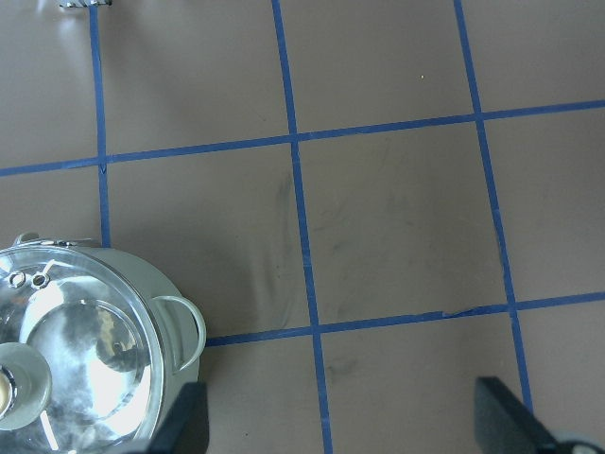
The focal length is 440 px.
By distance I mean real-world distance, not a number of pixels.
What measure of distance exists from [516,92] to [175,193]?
45.2 centimetres

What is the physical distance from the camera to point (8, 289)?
431 millimetres

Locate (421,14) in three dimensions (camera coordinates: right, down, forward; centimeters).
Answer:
(14.8, -27.5, 57.1)

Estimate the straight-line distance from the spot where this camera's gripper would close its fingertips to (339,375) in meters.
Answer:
0.377

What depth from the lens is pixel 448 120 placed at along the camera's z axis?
554 mm

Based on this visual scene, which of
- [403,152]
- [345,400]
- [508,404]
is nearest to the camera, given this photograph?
[508,404]

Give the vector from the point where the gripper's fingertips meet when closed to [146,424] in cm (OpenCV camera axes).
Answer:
(-15.3, 11.6, 22.4)

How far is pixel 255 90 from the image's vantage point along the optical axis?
0.560 meters

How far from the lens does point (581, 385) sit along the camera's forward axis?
1.681 feet

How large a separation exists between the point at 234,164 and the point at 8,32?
35.3cm

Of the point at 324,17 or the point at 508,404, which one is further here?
the point at 324,17

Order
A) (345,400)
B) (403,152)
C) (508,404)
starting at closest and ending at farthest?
(508,404) < (345,400) < (403,152)

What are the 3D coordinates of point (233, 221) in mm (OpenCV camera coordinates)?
(-92, -3, 540)

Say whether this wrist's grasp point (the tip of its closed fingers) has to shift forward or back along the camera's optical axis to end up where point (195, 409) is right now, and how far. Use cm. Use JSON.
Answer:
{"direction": "back", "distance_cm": 3.1}

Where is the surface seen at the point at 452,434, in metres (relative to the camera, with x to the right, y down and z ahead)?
(0.168, 0.245, 0.507)

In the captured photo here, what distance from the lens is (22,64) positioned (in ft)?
1.855

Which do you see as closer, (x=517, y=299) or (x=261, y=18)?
(x=517, y=299)

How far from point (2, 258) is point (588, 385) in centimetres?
64.7

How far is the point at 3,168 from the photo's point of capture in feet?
1.800

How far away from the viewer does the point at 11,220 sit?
1.773ft

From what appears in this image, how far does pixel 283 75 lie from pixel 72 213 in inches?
12.45

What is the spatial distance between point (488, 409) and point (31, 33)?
679mm

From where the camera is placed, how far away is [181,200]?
0.543 meters

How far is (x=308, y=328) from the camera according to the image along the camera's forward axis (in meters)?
0.523

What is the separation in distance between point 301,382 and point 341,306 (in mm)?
101

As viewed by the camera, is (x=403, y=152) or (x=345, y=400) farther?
(x=403, y=152)

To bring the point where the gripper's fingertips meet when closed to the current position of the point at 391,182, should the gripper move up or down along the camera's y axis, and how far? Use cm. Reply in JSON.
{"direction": "up", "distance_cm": 11.3}
